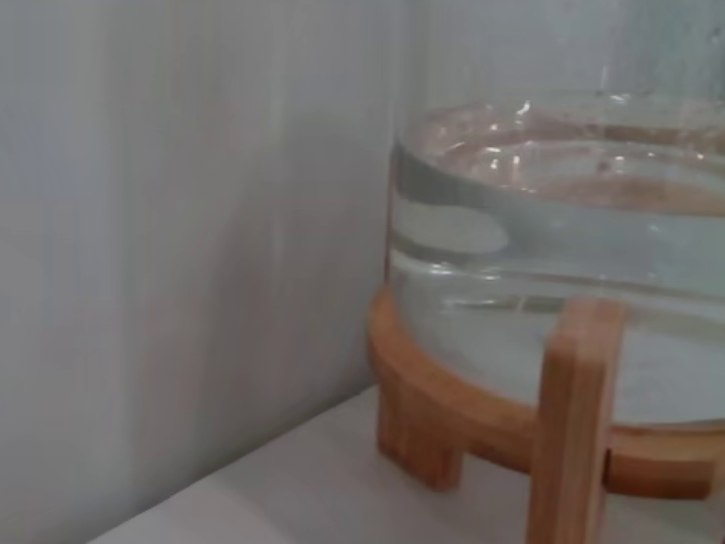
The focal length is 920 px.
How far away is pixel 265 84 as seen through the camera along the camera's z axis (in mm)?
368

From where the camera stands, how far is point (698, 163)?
0.914 feet

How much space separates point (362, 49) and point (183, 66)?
9.8 centimetres

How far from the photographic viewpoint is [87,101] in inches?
12.21

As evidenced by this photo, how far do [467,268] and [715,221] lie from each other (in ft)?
0.21

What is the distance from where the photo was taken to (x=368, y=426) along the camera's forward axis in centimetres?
43.1

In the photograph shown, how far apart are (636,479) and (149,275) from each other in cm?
19.7

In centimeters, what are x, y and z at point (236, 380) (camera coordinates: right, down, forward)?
(-5.5, 4.8, 40.5)

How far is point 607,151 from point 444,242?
7.0 centimetres

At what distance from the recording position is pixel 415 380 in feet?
0.88

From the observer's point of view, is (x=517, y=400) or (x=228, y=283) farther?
(x=228, y=283)

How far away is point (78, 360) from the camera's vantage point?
0.34 meters

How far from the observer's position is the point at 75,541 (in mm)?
363

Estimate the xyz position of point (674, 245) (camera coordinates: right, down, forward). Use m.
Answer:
(0.076, -0.006, 0.227)

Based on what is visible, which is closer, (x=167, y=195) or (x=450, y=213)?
(x=450, y=213)

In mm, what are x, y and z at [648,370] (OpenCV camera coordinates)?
(74, 25, 241)

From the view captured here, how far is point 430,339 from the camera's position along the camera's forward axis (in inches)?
10.75

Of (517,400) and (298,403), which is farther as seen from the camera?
(298,403)

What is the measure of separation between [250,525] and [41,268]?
129 mm

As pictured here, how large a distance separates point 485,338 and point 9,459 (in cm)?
18.2

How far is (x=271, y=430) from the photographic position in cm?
43.3
